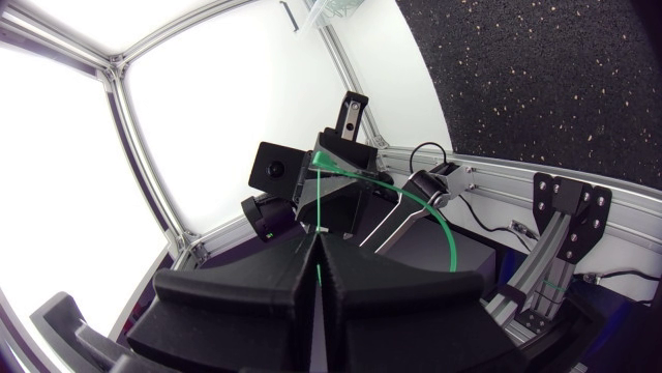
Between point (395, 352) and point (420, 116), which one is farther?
point (420, 116)

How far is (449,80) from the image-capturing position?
1.278 ft

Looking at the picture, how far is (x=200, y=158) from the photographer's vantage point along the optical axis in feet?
2.262

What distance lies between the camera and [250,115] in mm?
716

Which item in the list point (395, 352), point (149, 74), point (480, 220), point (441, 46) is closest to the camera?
point (395, 352)

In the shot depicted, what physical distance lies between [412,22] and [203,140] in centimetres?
67.3

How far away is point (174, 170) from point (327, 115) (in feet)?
1.810

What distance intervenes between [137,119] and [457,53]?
35.97 inches

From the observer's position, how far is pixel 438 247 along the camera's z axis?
158.0cm

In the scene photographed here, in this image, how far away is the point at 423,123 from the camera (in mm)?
554

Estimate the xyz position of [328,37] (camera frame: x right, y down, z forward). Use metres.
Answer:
(0.024, -0.470, 0.711)

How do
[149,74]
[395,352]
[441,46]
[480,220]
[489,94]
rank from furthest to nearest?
[149,74], [480,220], [441,46], [489,94], [395,352]

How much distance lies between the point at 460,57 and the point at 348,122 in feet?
1.043

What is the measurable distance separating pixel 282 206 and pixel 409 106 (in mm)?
472

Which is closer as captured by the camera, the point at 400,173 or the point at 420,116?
the point at 420,116

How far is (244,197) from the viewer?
2.458 ft

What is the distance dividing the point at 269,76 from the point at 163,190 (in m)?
0.520

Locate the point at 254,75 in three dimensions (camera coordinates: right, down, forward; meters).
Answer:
(-0.216, -0.325, 0.698)

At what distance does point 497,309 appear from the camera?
154 millimetres

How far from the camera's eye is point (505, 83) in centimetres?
27.4

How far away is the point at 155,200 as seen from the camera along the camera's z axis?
24.76 inches

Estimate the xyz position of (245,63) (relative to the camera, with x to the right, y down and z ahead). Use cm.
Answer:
(-24.8, -36.4, 68.3)
